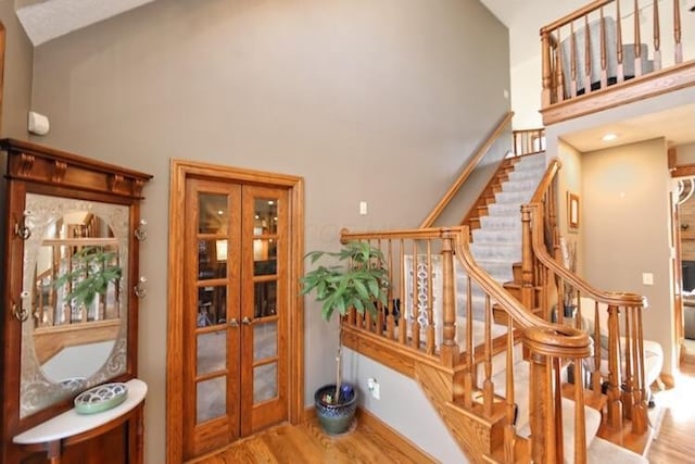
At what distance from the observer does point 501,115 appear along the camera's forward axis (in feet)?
15.6

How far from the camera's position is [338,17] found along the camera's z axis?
2947 mm

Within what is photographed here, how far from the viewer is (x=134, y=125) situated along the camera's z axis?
1.90 meters

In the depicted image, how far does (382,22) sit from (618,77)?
238 cm

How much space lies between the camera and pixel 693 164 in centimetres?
338

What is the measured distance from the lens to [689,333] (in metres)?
4.73

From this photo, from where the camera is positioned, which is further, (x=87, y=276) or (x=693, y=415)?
(x=693, y=415)

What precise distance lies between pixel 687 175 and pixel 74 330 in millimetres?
5747

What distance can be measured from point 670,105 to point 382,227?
8.71 ft

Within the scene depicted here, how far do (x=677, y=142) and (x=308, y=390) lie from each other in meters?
4.75

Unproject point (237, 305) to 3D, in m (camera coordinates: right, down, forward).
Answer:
(-0.88, 0.59, 2.36)

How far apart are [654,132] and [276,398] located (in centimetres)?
451

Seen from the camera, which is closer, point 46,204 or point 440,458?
point 46,204

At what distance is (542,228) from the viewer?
2.59 meters

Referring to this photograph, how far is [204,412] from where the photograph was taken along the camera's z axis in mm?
2205

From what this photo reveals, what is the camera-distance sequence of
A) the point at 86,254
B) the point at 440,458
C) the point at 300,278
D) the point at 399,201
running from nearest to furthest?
the point at 86,254, the point at 440,458, the point at 300,278, the point at 399,201

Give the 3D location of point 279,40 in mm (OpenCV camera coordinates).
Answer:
(-583, -1643, 2557)

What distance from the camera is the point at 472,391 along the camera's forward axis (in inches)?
71.6

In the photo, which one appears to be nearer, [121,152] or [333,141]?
[121,152]

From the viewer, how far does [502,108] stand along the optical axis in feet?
15.8

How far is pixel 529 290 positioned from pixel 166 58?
3322mm

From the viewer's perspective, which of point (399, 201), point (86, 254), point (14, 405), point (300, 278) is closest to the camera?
point (14, 405)

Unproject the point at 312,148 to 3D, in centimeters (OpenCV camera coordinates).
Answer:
(-32, -76, 270)
